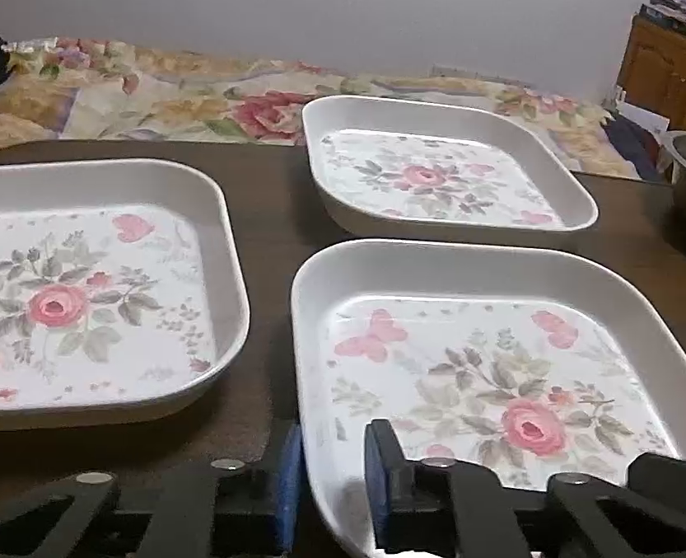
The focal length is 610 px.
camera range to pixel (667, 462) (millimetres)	143
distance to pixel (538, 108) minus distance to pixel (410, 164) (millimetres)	961
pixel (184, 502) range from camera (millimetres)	86
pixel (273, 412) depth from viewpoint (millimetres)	184
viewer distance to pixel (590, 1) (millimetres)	1924
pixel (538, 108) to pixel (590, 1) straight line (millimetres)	991
